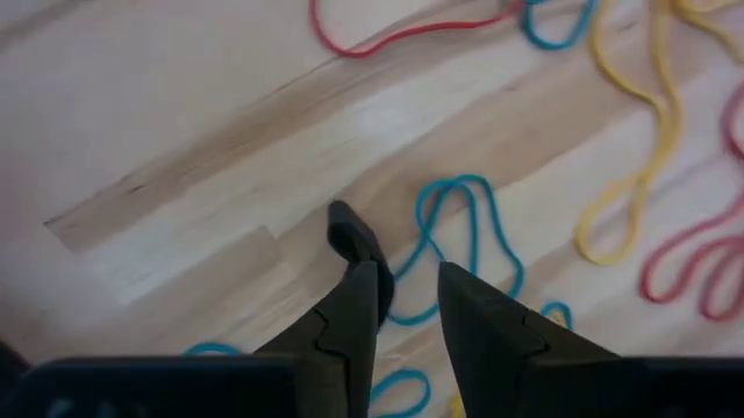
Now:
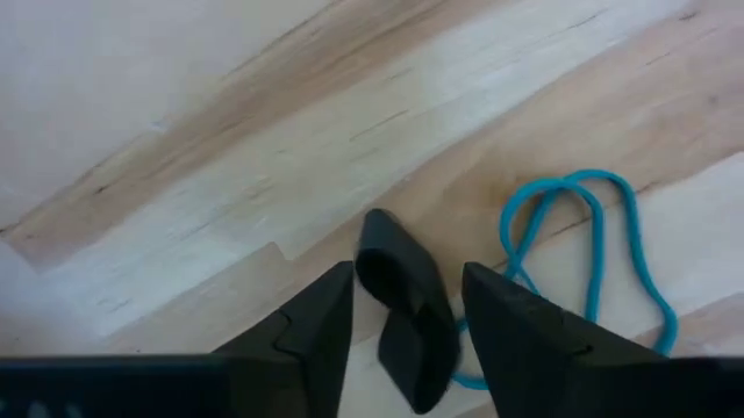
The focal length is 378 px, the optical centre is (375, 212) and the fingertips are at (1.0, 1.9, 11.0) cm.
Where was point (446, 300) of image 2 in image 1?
[385, 261]
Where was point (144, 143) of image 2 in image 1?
[174, 155]
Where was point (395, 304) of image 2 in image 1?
[351, 259]
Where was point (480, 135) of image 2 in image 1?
[400, 154]
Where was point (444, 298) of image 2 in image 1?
[384, 260]
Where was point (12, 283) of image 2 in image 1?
[52, 264]
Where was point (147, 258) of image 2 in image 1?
[168, 239]
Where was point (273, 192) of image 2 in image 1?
[265, 190]
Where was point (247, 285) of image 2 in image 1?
[243, 256]
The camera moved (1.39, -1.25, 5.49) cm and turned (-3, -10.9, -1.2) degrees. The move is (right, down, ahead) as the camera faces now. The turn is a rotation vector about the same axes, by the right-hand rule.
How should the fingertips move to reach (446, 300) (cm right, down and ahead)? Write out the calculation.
Match in image 1: (385, 261)
Lens distortion: small
With the camera's turn undone = (385, 261) rotated by (3, 10.9, 1.2) degrees = (457, 243)
Disparity in y = 243 - 300 = -57 px
Pixels from centre = 243 - 212 = 31 px
Depth = (focal length · move down - pixels from centre · move ahead) / disparity = (378 · (-1.25) - 31 · 5.49) / (-57) = (-472.5 - 170.19) / (-57) = -642.69 / (-57) = 11.3 cm
Right of the camera = (x - centre x) · depth / focal length = (446 - 375) · 11.3 / 378 = 2.1 cm
Down from the camera = (y - centre y) · depth / focal length = (300 - 212) · 11.3 / 378 = 2.6 cm
From the fingertips = (right, down, depth) - fingertips = (2.1, 2.6, 11.3) - (1.0, 1.9, 11.0) = (1.1, 0.7, 0.3) cm
Would closing now pinch that exact spot? yes
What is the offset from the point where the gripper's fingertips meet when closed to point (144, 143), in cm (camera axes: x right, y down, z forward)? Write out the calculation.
Match in image 1: (174, 155)
Lens distortion: small
With the camera's turn undone = (174, 155) rotated by (3, 10.9, 1.2) degrees = (259, 136)
Disparity in x = 259 - 144 = 115 px
Pixels from centre = 259 - 375 = -116 px
Depth = (focal length · move right - pixels from centre · move ahead) / disparity = (378 · 1.39 - (-116) · 5.49) / 115 = (525.42 - (-636.84)) / 115 = 1162.26 / 115 = 10.1 cm
Right of the camera = (x - centre x) · depth / focal length = (144 - 375) · 10.1 / 378 = -6.2 cm
Down from the camera = (y - centre y) · depth / focal length = (143 - 212) · 10.1 / 378 = -1.8 cm
From the fingertips = (right, down, depth) - fingertips = (-6.2, -1.8, 10.1) - (1.0, 1.9, 11.0) = (-7.2, -3.7, -0.9) cm
Would closing now pinch that exact spot? no
